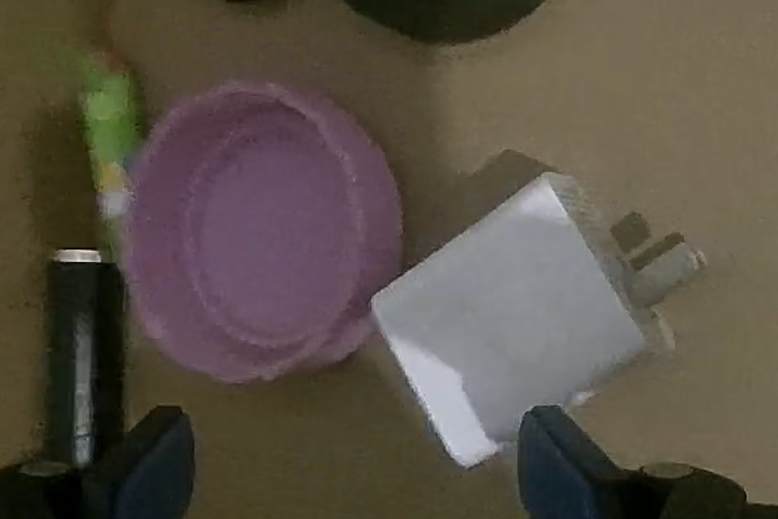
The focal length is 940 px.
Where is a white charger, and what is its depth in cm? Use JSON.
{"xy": [516, 316], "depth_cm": 18.3}
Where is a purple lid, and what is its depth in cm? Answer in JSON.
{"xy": [261, 253], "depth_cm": 23.5}
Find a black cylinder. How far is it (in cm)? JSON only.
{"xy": [82, 353], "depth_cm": 24.9}
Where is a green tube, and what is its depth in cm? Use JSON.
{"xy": [111, 129], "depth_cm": 25.5}
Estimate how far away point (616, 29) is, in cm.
20.5
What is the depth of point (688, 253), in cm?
19.0
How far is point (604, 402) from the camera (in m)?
0.199
